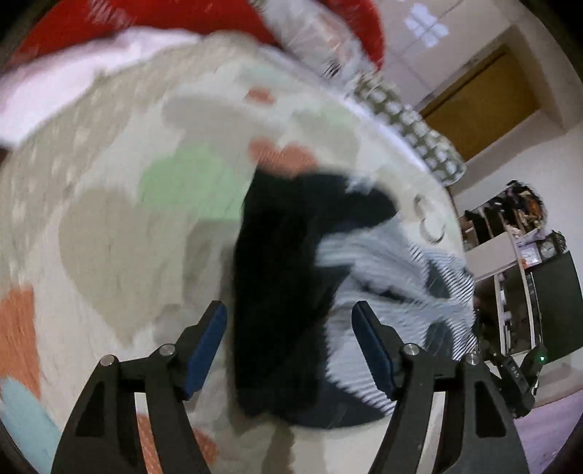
the patterned bedspread seen at (120, 226) observed depth	13 cm
camera-to-spot at pixel (191, 191) distance	17 cm
the spot at pixel (182, 368) depth from viewpoint	6 cm
distance camera to the spot at pixel (379, 65)	63 cm
